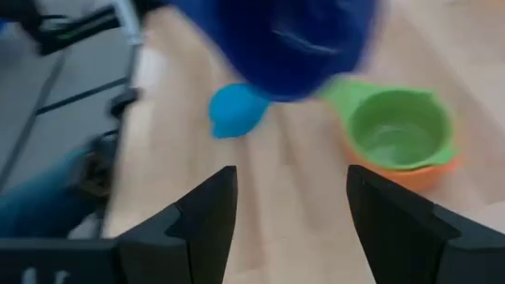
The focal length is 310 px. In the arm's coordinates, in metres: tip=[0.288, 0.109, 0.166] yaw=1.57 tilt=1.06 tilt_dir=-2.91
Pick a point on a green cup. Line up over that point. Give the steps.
Green cup: pixel (396, 123)
Spot straight below the gripper: (357, 275)
Gap right in the picture ~ 0.059 m
Gap up in the picture ~ 0.122 m
Picture right, in the arm's axes = (cos(yaw), sin(yaw)) = (cos(1.57), sin(1.57)) = (0.001, 1.000)
Picture up, in the arm's axes = (-sin(yaw), cos(yaw)) = (-1.000, 0.001)
Move = gap right * picture right + gap up * picture up = 0.059 * (0.001, 1.000) + 0.122 * (-1.000, 0.001) = (-0.122, 0.059) m
Target = tip + move = (0.288, 0.109) + (-0.122, 0.059) = (0.166, 0.168) m
Length of the move = sqrt((-0.122)**2 + 0.059**2) = 0.136 m
Lined up before moving (within 0.02 m)? 0.136 >= 0.02, so no
